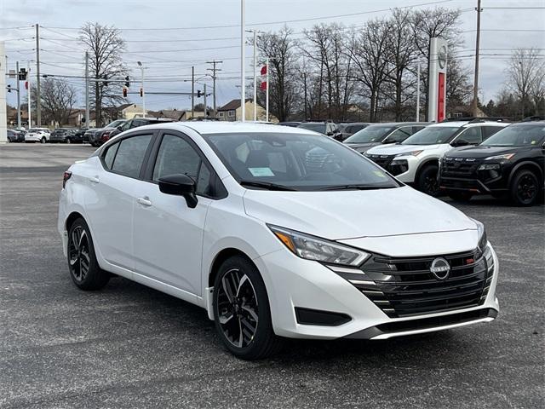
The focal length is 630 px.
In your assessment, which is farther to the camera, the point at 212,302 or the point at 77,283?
the point at 77,283

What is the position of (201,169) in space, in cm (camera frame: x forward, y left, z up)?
(486, 55, 27)

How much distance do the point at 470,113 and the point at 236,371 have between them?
5745 cm

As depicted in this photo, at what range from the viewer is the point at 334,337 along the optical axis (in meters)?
3.76

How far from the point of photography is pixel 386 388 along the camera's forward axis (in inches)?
149

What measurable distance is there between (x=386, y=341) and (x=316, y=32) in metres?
69.6

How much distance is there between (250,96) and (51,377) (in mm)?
73756

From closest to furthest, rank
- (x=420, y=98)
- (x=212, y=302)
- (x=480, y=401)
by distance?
(x=480, y=401) → (x=212, y=302) → (x=420, y=98)

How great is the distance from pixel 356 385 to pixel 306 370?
377 mm

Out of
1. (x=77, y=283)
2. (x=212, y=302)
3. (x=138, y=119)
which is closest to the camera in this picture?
(x=212, y=302)

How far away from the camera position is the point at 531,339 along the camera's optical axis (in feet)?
15.6

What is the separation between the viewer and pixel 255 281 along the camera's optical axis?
4016 millimetres

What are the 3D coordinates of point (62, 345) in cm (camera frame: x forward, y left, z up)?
(460, 153, -102)

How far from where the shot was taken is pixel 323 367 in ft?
13.5

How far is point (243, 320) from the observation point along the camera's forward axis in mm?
4207

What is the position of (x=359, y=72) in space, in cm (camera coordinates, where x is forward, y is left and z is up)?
(7031, -970, 1463)

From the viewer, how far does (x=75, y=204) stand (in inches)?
247

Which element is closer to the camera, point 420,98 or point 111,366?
point 111,366

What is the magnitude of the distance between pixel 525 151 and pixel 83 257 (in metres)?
9.79

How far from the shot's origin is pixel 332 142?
579 centimetres

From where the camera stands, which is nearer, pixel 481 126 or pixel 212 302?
pixel 212 302

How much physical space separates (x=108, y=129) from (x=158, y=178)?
39.1 m

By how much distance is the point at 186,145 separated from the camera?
518 centimetres
